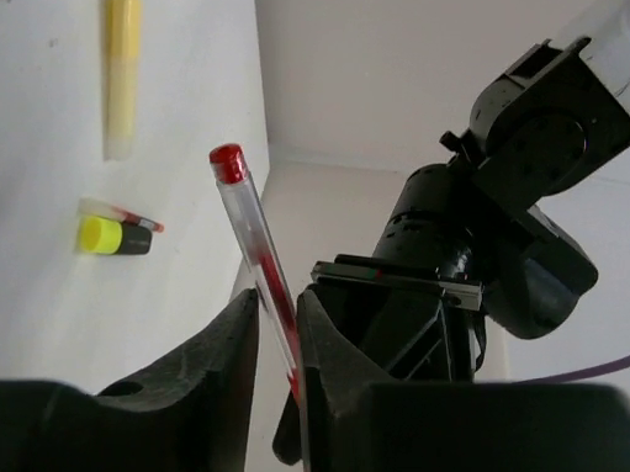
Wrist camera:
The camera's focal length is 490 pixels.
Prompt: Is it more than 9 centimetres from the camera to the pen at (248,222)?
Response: yes

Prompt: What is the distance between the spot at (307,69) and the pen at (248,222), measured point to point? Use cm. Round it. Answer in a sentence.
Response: I get 75 centimetres.

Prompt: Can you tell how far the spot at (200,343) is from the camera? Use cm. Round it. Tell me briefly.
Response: 10 centimetres or so.

